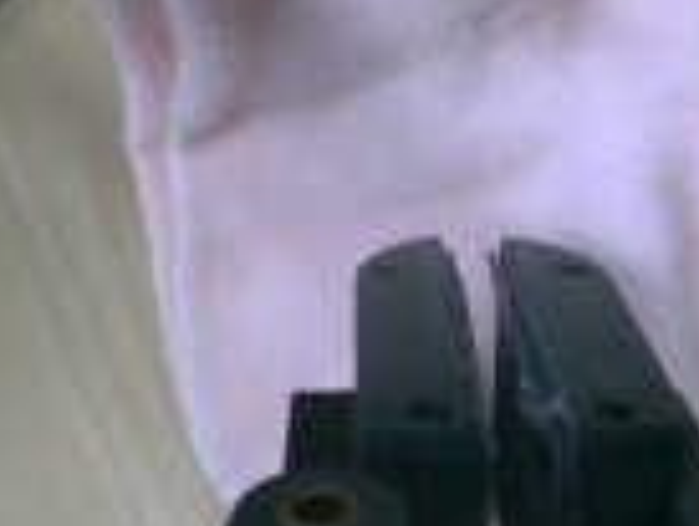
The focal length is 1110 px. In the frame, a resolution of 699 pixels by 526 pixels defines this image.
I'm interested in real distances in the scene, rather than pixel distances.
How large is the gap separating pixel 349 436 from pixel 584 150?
44 mm

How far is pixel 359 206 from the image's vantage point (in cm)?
12.8

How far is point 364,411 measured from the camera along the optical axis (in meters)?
0.075

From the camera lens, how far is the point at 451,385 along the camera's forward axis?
0.253ft

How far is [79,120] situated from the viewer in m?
0.171

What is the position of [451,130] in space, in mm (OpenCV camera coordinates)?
(11, -15, 124)

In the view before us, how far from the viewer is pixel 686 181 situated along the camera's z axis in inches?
3.92

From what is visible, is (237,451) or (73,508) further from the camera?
(73,508)

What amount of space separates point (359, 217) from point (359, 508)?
6.3 centimetres

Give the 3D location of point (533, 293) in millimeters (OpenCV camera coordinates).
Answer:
(14, 2, 87)

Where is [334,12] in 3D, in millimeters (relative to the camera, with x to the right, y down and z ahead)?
(-2, -32, 142)

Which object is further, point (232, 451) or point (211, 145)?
point (211, 145)

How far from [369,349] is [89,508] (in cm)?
7.3

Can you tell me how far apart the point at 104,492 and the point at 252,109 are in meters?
0.053

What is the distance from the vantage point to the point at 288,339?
0.125 metres

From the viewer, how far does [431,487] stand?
0.073 meters

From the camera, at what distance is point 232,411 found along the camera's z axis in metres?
0.125

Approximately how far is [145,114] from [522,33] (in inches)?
2.16

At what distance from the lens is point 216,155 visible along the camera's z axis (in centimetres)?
14.7

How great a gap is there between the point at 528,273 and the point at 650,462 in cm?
2.5
